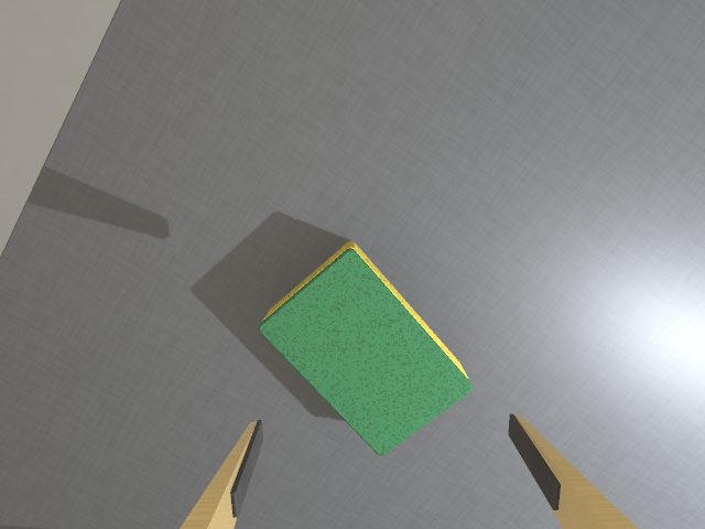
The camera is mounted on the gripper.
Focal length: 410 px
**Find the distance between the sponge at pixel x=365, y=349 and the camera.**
Roughly 21.9 centimeters from the viewpoint.

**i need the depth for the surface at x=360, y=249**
23.4 centimeters from the camera.

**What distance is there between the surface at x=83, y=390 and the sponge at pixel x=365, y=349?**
It comes to 18.7 centimeters.

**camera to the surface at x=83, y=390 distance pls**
That's 25.9 centimeters.

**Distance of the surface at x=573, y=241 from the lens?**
About 23.4 centimeters from the camera.

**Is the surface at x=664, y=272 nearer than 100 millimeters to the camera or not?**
No

